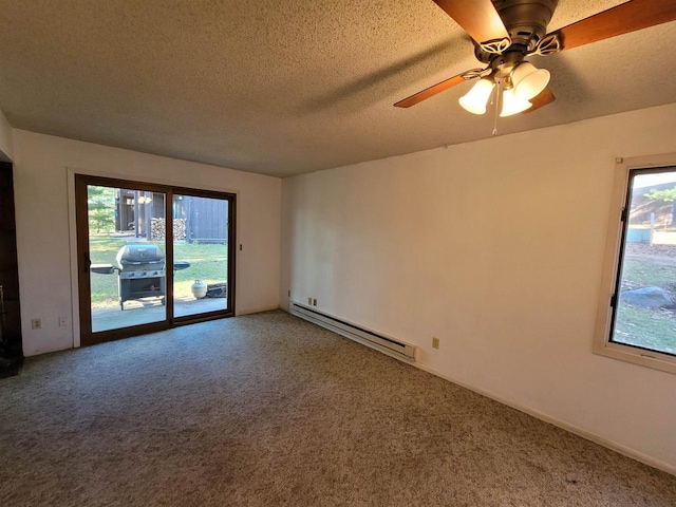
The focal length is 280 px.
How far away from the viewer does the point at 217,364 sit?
9.82ft

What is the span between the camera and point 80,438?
1.91 metres

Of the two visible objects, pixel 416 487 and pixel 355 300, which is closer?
pixel 416 487

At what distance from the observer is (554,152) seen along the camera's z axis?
224 centimetres

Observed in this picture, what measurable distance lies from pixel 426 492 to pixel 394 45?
2399 millimetres

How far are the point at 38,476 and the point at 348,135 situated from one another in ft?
10.4

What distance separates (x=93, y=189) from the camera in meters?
3.37

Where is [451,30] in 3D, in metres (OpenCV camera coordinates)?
(0.50, -0.99, 1.26)

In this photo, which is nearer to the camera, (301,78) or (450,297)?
(301,78)

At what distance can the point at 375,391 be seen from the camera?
2.62m

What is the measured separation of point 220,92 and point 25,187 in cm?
267

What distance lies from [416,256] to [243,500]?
8.14 ft

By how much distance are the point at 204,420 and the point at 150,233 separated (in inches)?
106

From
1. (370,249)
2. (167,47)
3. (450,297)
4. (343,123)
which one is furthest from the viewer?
(370,249)

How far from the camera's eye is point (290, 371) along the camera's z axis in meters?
2.92

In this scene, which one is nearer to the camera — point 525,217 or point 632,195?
point 632,195

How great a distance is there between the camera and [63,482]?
160 centimetres

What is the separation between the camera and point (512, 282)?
246 centimetres

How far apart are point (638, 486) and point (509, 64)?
252cm

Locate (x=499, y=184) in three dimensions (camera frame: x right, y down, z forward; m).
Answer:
(1.43, -0.62, 2.53)

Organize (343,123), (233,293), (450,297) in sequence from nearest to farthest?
(343,123) < (450,297) < (233,293)

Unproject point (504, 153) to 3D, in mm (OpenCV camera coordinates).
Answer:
(1461, -876, 2496)

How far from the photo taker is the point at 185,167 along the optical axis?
3938 millimetres
